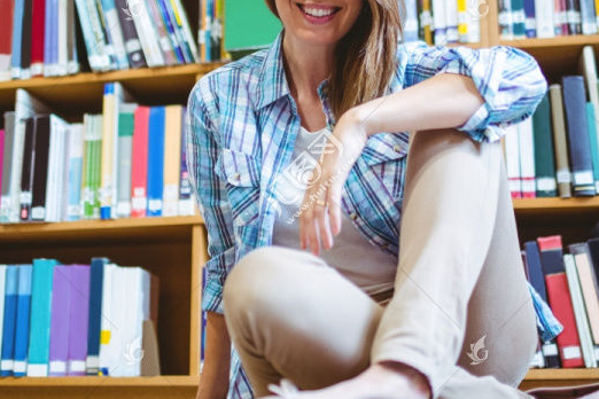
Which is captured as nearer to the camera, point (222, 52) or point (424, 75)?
point (424, 75)

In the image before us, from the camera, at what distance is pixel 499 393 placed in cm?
83

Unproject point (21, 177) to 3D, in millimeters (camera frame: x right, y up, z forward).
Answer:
(-676, 55, 1923)

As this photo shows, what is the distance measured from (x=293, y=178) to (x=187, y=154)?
0.65ft

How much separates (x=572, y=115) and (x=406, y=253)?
1.06 m

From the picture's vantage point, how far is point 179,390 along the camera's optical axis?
1826 millimetres

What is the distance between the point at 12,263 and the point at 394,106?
155cm

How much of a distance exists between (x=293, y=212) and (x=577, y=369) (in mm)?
787

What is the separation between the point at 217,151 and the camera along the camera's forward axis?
4.04ft

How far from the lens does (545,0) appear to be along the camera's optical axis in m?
1.76

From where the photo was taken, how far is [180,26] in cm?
191

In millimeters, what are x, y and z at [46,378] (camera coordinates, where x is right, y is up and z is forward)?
(-575, -408, 1812)

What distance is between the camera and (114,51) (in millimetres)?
1934

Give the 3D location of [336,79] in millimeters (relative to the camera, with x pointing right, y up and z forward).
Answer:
(59, 189, 1234)

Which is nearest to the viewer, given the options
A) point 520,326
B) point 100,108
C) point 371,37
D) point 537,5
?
point 520,326

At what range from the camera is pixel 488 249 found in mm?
862

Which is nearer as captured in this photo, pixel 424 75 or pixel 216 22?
pixel 424 75

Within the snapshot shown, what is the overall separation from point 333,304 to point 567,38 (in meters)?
1.23

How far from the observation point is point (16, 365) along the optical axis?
72.4 inches

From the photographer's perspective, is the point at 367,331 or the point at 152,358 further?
the point at 152,358

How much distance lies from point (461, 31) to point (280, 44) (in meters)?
0.64

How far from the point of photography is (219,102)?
1216 mm

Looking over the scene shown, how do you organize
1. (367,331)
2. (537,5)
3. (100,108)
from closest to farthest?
1. (367,331)
2. (537,5)
3. (100,108)
